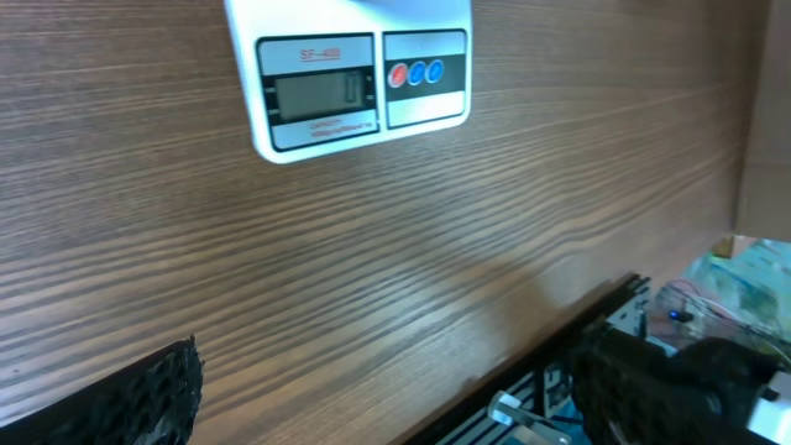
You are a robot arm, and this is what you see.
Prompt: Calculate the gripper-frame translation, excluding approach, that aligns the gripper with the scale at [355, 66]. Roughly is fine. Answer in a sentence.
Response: To point right at the scale at [355, 66], I need to shift 2 centimeters to the left and 5 centimeters up.

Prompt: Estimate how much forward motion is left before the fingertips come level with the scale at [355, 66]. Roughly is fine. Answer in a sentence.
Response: In the pointing direction, the distance still to close between the jaws and the scale at [355, 66] is 16 centimeters.

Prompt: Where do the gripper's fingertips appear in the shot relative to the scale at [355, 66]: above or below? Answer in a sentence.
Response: In the shot, the gripper's fingertips are below the scale at [355, 66].

